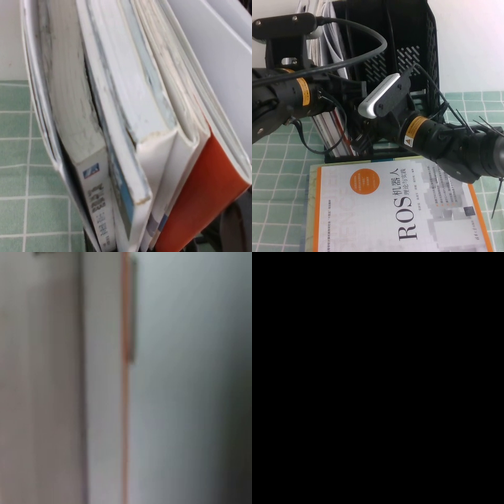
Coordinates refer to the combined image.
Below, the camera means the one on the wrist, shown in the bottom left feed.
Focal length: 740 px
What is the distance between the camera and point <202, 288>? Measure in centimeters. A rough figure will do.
9
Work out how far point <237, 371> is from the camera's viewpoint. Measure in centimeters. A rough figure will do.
10
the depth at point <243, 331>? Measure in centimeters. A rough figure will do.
9
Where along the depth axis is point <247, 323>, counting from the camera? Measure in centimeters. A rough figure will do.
9
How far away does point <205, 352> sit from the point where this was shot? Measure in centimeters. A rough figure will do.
9
